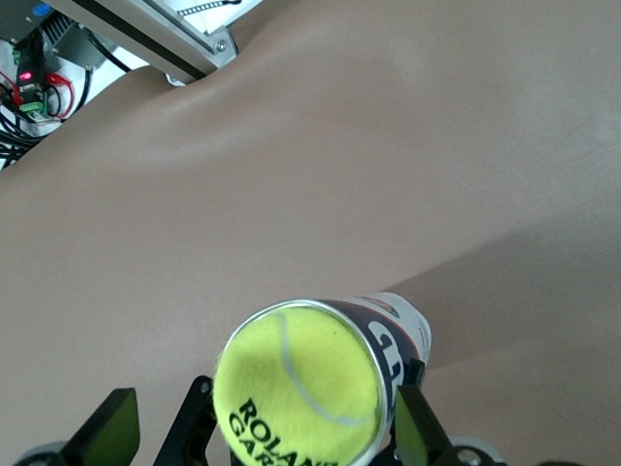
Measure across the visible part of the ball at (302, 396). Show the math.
Physical size ≈ 6.2 cm
Edges: (213, 396), (380, 396)
Size in pixels = 380 - 213 = 167 px
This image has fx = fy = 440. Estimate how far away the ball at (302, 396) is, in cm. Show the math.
Distance from the camera = focal length × physical size / size in pixels = 440 × 6.2 / 167 = 16.3 cm
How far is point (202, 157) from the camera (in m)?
0.44
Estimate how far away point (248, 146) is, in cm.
42.0
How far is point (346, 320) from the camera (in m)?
0.17
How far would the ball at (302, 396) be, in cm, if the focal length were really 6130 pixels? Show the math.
Distance from the camera = focal length × physical size / size in pixels = 6130 × 6.2 / 167 = 227.6 cm
